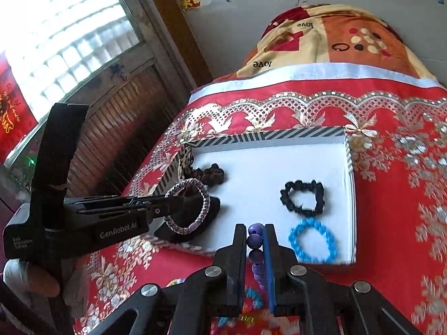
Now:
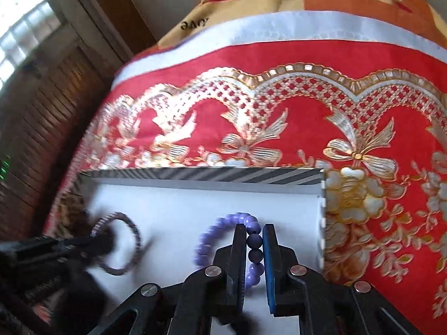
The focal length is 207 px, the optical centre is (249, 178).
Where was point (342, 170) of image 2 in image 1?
[352, 135]
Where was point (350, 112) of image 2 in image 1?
[354, 112]
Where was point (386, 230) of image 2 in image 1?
[375, 154]
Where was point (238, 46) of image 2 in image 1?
[296, 81]
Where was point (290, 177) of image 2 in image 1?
[333, 130]
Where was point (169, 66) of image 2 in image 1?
[249, 88]
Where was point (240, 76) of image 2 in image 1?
[299, 96]
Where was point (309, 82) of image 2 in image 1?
[334, 100]
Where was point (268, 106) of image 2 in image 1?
[315, 110]
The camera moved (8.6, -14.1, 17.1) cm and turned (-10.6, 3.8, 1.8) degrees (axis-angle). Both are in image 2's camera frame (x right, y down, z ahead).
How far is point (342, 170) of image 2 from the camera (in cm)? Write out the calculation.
Match in image 1: (352, 135)
Lens distortion: too large to triangulate
Depth ≈ 16.1 cm
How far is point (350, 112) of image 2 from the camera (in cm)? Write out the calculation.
Match in image 1: (354, 112)
Lens distortion: too large to triangulate
Depth ≈ 17.4 cm
